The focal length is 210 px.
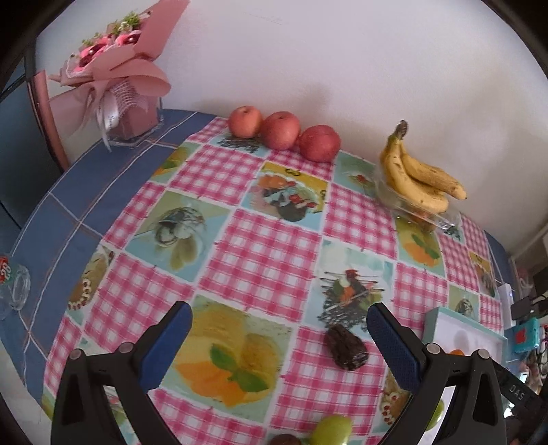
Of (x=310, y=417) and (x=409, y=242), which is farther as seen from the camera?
(x=409, y=242)

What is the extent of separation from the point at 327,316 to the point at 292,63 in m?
0.459

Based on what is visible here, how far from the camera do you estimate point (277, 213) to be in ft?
0.974

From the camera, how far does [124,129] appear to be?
30.7 centimetres

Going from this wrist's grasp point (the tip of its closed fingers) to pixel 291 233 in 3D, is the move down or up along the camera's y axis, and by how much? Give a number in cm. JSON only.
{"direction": "up", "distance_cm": 4.5}

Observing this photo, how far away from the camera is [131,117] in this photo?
293 millimetres

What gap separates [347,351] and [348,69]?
1.529 ft

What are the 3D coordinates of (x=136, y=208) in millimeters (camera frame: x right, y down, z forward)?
(-216, -50, 267)

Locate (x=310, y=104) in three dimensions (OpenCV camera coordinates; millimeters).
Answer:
(70, -291, 374)

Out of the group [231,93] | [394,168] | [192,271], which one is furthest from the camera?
[231,93]

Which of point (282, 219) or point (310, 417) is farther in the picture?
point (282, 219)

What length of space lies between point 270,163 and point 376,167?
0.652 ft

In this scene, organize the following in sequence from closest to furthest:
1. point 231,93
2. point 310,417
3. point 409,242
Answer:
point 310,417 → point 409,242 → point 231,93

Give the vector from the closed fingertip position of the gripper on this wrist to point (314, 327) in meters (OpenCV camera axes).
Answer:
(0.042, 0.064, 0.093)

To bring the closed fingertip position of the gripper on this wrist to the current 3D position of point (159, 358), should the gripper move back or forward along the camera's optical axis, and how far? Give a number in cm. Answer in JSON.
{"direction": "back", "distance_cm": 6.5}

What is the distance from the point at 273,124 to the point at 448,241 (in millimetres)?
431

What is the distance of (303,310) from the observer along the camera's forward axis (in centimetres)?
23.2

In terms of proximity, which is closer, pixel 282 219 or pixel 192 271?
pixel 192 271

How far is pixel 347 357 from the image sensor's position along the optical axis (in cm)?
18.3

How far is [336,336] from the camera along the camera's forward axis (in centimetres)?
20.4

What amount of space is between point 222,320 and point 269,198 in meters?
0.183

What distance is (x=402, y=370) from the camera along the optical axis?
0.064 m

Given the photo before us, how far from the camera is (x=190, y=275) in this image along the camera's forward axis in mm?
232

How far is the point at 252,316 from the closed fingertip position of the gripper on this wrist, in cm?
10.5

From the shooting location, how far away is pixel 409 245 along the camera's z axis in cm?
30.5

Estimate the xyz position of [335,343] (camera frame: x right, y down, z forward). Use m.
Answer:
(0.062, 0.110, 0.200)

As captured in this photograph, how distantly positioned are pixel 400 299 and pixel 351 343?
0.120 metres
